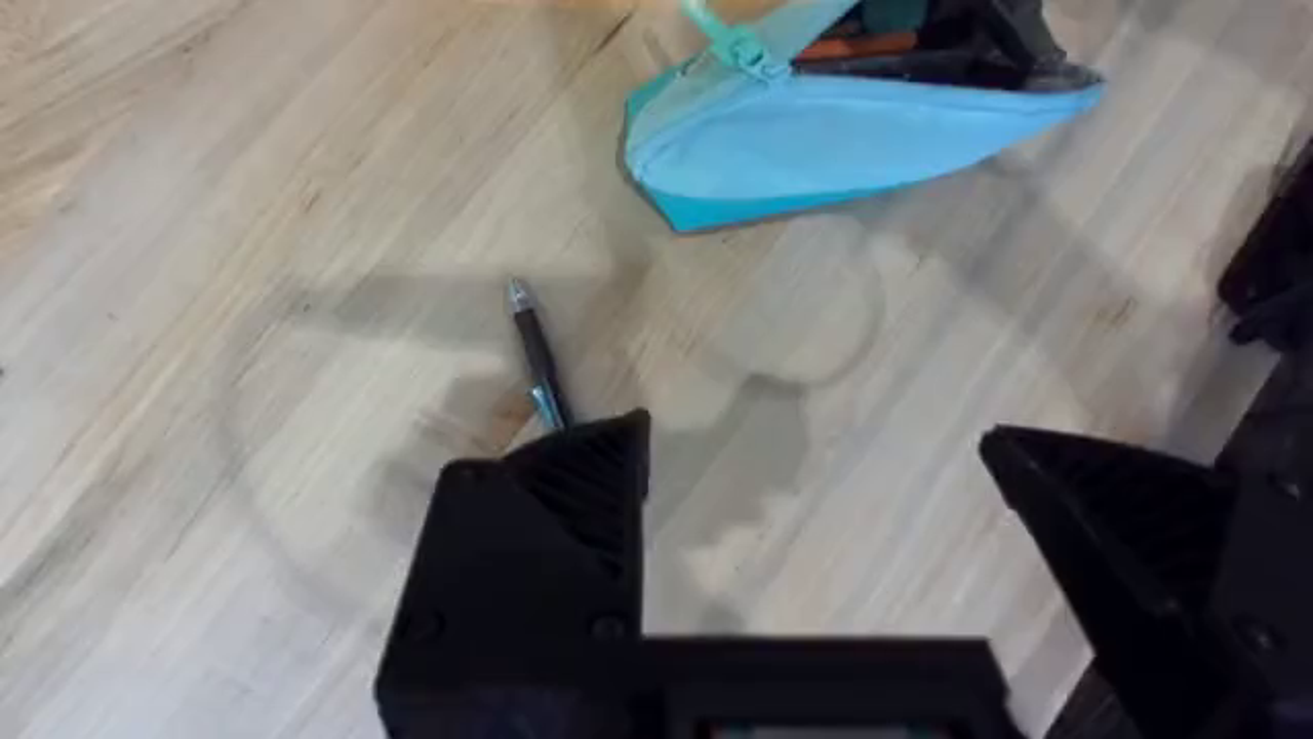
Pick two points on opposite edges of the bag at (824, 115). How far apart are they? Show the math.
Physical span ≈ 20.9 cm
Edge pixels: (628, 115), (1071, 115)
Apparent span = 1071 - 628 = 443 px
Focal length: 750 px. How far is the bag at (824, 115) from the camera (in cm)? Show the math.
Distance = focal length * physical span / apparent span = 750 * 20.9 / 443 = 35.4 cm
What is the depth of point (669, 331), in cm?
39.8
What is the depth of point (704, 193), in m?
0.369
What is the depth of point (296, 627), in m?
0.356
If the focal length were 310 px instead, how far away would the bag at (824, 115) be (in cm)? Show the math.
Distance = focal length * physical span / apparent span = 310 * 20.9 / 443 = 14.6 cm
